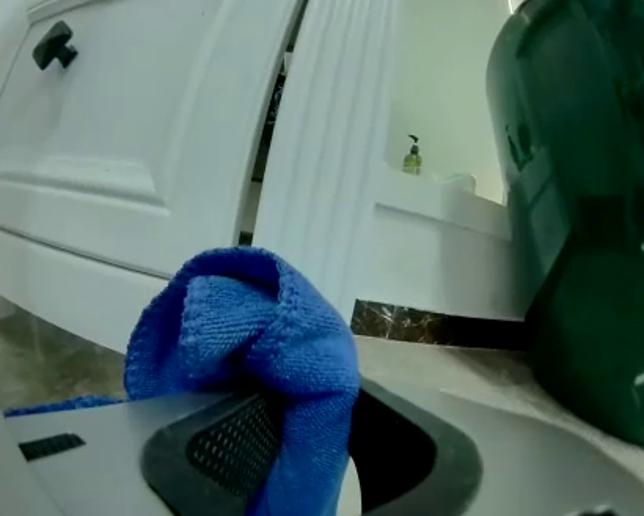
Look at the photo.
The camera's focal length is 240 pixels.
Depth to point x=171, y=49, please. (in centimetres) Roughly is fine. 9
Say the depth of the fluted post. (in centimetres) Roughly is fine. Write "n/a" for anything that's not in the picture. 9
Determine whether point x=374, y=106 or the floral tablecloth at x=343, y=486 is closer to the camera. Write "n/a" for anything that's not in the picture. n/a
